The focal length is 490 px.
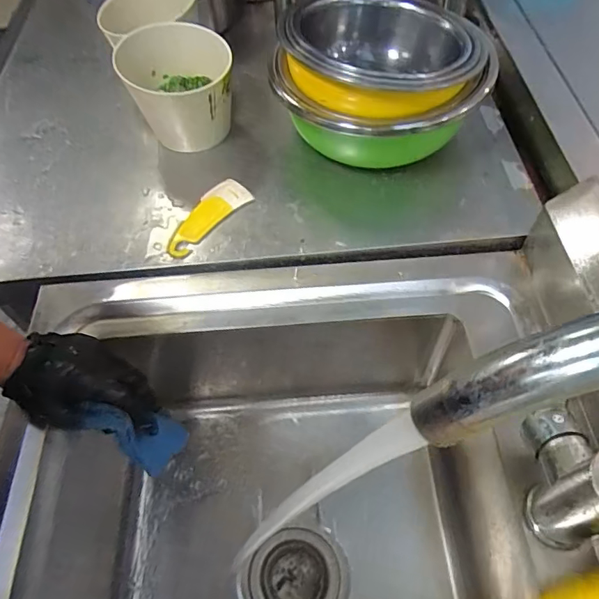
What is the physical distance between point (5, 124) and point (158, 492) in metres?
0.568

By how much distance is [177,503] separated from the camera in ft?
2.125

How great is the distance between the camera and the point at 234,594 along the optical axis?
0.596 meters

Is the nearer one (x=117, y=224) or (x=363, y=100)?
(x=363, y=100)

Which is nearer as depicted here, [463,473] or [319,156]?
[463,473]

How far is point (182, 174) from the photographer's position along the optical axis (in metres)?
0.645

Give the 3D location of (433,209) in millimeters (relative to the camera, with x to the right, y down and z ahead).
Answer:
(162, -108, 594)

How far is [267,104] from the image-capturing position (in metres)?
0.697

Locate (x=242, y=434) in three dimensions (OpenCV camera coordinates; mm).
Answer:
(-81, 190, 693)

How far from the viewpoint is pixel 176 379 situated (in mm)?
663

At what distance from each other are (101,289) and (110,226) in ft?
0.290

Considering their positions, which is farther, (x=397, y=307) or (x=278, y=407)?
(x=278, y=407)

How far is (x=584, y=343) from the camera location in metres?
0.151

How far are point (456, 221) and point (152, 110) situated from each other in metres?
0.417

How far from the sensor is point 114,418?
0.470 meters

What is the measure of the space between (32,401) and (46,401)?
1.3cm

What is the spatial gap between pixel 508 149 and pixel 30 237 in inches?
24.21

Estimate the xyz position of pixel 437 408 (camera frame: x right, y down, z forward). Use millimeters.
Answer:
(51, 40, 181)

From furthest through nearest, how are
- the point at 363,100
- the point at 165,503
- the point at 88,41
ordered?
the point at 88,41 > the point at 165,503 > the point at 363,100

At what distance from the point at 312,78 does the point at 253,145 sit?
0.148 meters

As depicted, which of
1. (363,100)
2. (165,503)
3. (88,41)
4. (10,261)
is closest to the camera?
(363,100)

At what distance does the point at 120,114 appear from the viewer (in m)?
0.703

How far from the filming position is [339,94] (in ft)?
1.755
